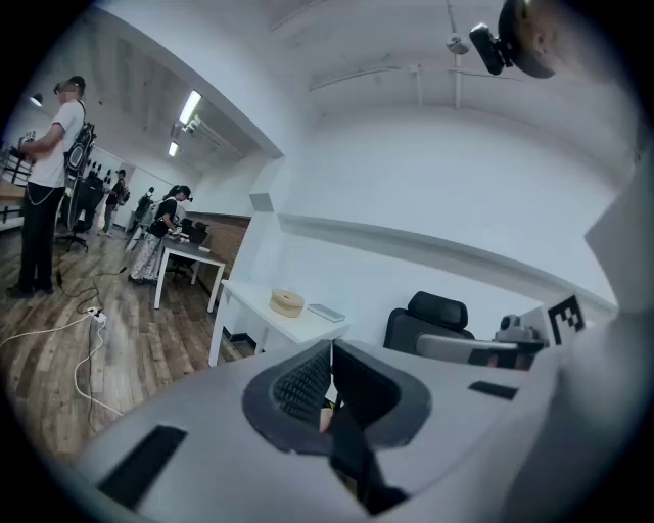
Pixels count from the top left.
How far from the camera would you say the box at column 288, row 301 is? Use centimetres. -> 79.7 centimetres.
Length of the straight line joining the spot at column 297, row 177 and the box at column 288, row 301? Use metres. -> 1.364 metres.
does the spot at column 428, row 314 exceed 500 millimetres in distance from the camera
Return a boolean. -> True
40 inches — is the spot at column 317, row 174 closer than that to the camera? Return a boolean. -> False
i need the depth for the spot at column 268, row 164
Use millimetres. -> 1594 millimetres.
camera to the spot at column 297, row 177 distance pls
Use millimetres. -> 1545 millimetres.
